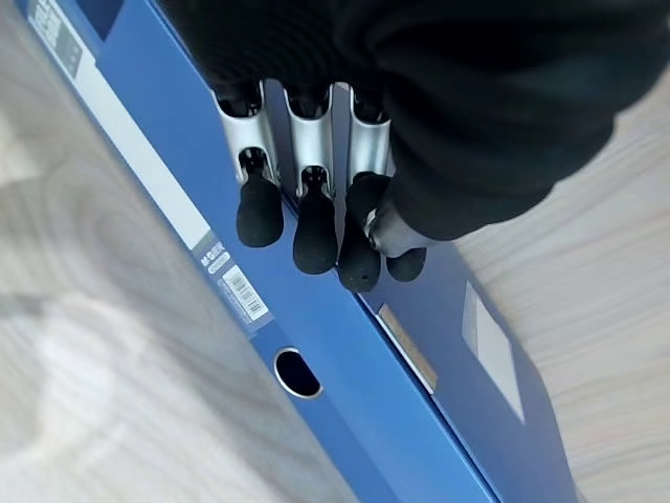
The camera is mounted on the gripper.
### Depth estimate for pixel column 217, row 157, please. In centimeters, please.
12.9 centimeters

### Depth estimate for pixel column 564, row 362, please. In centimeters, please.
30.5 centimeters

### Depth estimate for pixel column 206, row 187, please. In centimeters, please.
13.7 centimeters

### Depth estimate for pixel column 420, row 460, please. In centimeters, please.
12.5 centimeters

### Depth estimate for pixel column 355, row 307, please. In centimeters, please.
11.6 centimeters

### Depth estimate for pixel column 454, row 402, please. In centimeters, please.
12.7 centimeters

